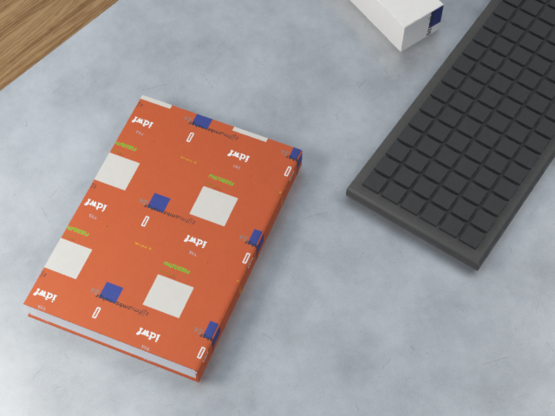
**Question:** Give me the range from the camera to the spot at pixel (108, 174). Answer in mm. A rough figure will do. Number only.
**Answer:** 1053

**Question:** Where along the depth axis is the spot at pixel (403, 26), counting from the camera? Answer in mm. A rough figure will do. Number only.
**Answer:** 1123

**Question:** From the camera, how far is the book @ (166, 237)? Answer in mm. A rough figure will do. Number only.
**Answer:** 1023

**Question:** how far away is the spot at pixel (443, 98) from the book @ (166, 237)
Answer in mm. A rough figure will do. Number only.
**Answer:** 281

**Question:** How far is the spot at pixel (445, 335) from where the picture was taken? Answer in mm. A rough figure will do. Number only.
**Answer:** 1006

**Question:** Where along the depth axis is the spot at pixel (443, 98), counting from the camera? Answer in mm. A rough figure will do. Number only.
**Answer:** 1106

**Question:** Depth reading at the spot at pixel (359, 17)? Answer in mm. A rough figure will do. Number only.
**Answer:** 1173

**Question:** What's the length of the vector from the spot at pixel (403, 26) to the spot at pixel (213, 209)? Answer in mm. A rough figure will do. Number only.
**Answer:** 249

